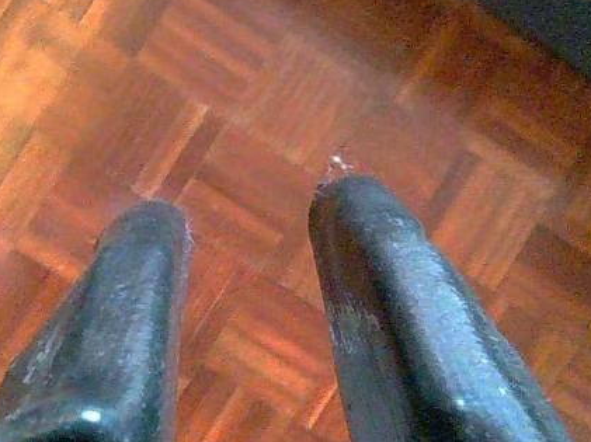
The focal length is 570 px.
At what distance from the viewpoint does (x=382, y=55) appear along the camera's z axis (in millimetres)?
699

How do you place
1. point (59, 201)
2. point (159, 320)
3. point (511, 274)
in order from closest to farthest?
point (159, 320), point (59, 201), point (511, 274)

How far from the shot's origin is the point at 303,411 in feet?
2.38

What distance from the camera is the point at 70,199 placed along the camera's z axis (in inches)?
25.22

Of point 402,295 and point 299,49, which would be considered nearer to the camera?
point 402,295

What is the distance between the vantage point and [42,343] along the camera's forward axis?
0.06 m

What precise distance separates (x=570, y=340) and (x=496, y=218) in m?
0.20

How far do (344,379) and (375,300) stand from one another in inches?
0.78

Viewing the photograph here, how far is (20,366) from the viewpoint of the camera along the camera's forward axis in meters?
0.06

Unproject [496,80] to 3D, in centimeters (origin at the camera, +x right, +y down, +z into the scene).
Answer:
(25.3, -17.9, 73.1)

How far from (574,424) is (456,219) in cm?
32.4

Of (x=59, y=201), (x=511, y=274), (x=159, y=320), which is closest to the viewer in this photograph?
(x=159, y=320)

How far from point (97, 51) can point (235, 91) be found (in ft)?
0.56

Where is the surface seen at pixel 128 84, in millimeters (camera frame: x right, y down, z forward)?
(-201, -162, 641)

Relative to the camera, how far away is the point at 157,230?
0.249ft

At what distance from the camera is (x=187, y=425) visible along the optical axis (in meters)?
0.70

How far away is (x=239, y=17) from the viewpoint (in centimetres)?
65.6

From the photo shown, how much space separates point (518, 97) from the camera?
740mm

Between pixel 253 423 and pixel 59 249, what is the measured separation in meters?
0.32

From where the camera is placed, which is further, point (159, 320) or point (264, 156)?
point (264, 156)

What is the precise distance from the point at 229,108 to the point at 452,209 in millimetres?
314

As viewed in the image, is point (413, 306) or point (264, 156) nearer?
point (413, 306)

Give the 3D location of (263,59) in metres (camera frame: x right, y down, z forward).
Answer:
(-0.042, -0.197, 0.672)
